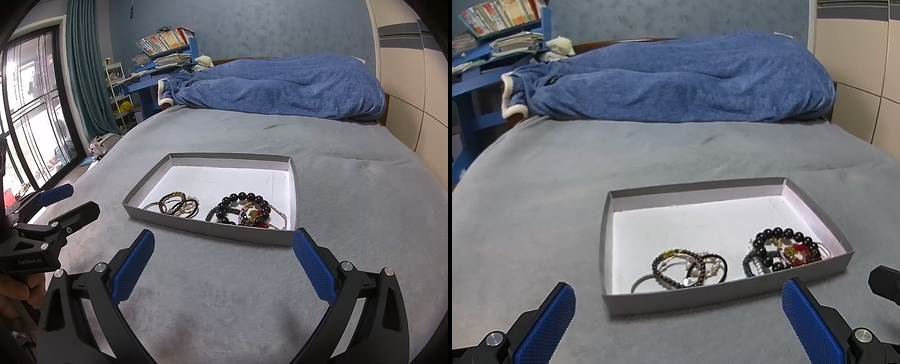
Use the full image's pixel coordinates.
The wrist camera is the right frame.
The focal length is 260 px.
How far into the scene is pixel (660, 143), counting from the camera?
26.2 in
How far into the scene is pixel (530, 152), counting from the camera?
24.6 in
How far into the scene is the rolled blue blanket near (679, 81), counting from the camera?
37.4 in
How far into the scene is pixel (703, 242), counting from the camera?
12.6 in
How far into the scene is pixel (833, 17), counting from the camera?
52.7 in
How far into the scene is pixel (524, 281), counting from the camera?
10.0 in
